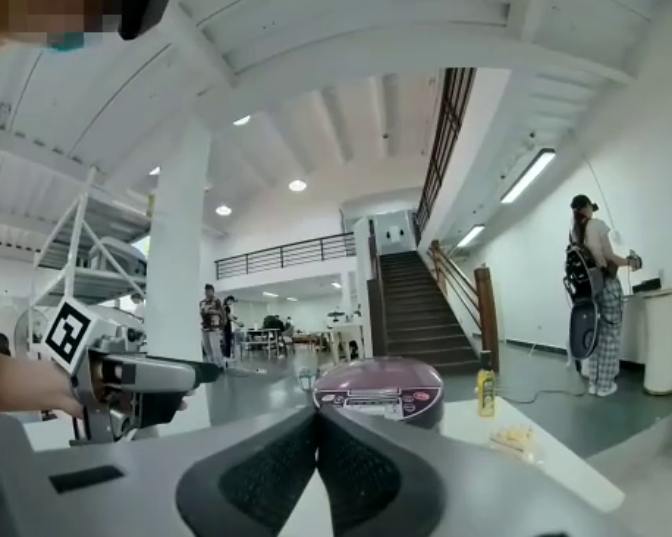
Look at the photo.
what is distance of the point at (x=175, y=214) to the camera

1175 mm

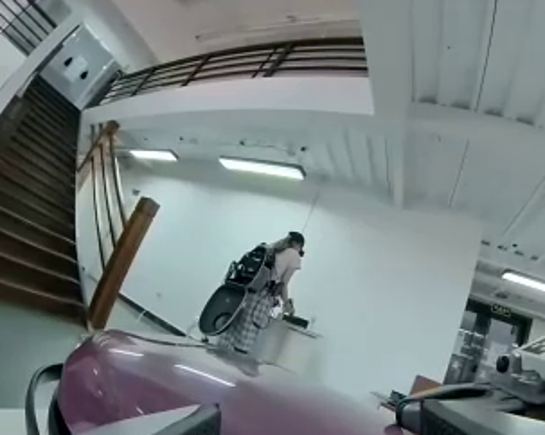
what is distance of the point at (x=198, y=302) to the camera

3389 mm

